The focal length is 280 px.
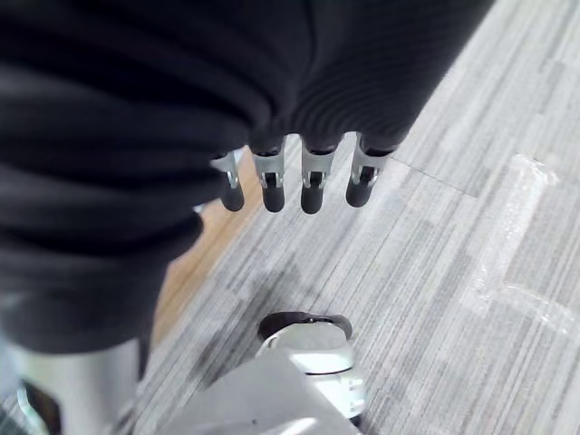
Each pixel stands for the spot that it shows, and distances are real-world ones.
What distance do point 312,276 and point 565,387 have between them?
1.619 ft

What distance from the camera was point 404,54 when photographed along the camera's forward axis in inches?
2.42

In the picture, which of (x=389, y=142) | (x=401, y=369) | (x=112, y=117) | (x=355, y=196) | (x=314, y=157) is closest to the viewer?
(x=112, y=117)

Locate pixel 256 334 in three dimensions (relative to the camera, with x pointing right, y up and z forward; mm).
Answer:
(-40, -205, 566)

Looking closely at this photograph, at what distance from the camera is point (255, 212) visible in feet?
2.090

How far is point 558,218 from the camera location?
1.909 ft

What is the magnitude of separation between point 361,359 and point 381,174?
39.0 cm

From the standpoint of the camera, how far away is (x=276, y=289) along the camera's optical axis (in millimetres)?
590

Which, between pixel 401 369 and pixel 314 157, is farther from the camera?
pixel 401 369

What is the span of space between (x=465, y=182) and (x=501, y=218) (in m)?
0.102

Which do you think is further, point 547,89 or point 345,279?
point 547,89

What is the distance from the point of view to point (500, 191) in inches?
23.91

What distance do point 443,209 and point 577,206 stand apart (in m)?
0.271

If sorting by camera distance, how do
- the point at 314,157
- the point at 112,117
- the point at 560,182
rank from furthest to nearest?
the point at 560,182 → the point at 314,157 → the point at 112,117

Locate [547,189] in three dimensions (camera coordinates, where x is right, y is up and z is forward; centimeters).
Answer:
(57.2, 8.7, 60.0)

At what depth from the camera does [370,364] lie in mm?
543

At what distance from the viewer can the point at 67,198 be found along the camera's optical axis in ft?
0.262

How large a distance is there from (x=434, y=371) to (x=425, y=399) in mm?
52

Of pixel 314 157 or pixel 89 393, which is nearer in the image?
pixel 89 393

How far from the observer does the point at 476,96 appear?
675mm

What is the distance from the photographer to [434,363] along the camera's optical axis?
536 millimetres

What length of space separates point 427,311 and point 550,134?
496mm

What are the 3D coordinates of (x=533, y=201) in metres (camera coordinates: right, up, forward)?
(0.536, 0.062, 0.596)
